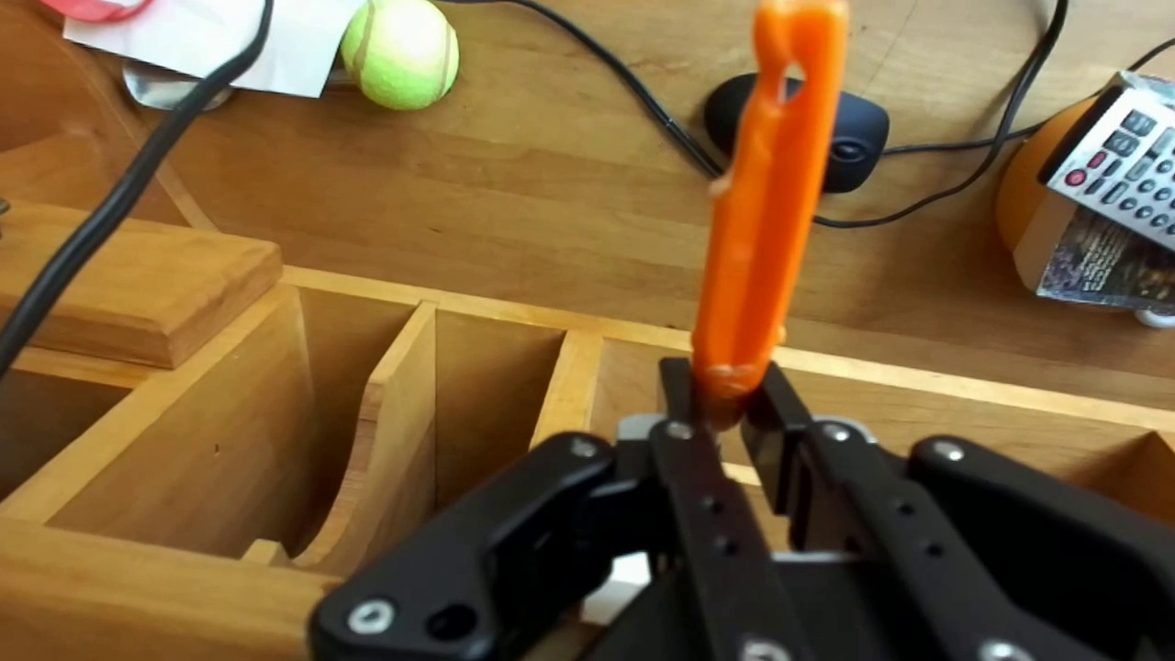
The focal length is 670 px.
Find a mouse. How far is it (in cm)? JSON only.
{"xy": [863, 117], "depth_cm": 38.8}
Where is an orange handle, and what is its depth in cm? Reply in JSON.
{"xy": [768, 186], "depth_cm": 12.9}
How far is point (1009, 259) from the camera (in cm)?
44.1
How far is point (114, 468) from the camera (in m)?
0.217
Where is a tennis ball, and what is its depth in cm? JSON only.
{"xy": [397, 47], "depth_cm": 36.0}
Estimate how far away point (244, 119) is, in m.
0.452
